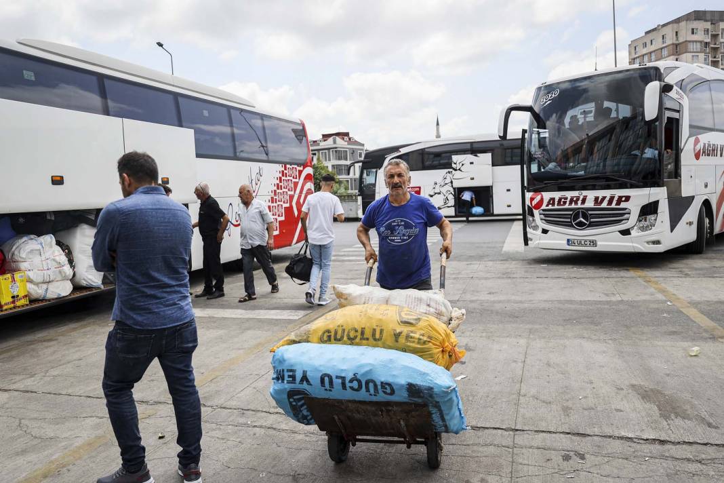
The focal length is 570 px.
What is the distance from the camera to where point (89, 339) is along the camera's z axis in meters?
6.89

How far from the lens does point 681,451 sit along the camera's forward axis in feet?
10.6

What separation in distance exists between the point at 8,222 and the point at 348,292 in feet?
19.2

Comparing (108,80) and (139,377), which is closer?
(139,377)

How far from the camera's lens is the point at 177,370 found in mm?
3162

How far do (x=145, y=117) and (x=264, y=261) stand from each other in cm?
313

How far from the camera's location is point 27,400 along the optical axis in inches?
186

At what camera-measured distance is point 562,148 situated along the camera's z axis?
34.3ft

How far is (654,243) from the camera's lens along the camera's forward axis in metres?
9.77

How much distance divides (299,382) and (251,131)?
1064 cm

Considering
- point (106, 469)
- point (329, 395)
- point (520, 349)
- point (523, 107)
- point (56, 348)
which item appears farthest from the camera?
point (523, 107)

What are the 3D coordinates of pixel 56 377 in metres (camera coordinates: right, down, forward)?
(-2.84, 1.27, 5.33)

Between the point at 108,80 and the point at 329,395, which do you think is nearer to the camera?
the point at 329,395

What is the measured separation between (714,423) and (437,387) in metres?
2.14

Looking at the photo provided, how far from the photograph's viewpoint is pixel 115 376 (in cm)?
303

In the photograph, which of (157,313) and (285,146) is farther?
(285,146)

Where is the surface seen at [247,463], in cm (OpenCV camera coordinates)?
(-68, 132, 340)

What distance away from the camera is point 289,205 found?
14188 millimetres

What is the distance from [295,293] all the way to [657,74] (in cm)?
718

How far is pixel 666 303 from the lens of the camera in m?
7.25

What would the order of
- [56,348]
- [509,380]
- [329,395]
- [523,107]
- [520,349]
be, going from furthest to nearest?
[523,107] > [56,348] > [520,349] > [509,380] > [329,395]

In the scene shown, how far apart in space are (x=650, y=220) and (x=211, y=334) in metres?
7.41

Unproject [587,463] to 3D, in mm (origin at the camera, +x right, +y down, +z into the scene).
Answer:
(1247, 1229, 3170)
